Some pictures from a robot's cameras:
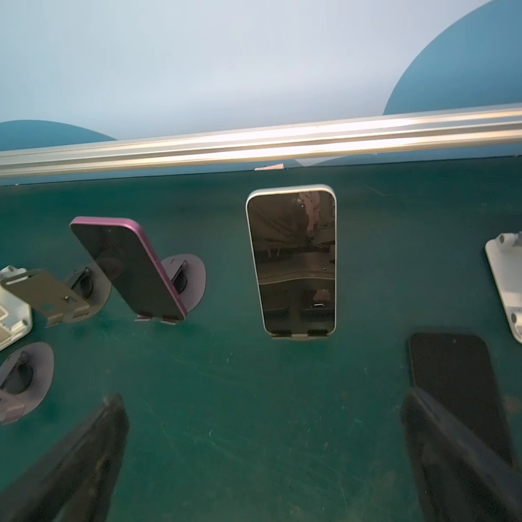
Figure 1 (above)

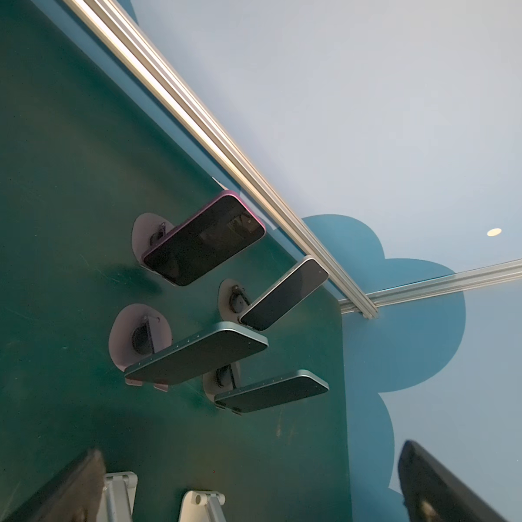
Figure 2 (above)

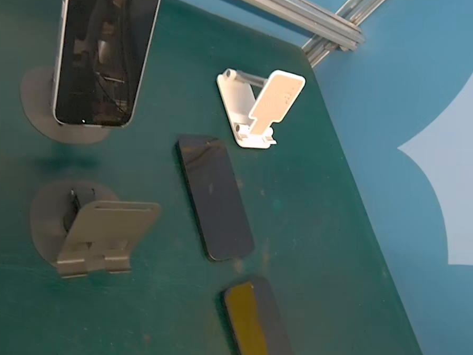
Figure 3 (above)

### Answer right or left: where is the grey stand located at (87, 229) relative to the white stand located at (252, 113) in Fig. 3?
left

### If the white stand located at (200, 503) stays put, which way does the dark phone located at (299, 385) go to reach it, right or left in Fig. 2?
left

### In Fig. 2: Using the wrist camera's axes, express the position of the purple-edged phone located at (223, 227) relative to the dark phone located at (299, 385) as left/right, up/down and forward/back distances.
8.8 cm to the left / 17.1 cm up / 3.0 cm back

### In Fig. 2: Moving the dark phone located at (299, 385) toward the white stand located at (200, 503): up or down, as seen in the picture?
down

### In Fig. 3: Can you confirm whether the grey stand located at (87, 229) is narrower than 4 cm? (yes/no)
no

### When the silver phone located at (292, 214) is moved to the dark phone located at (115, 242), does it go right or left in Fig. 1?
left

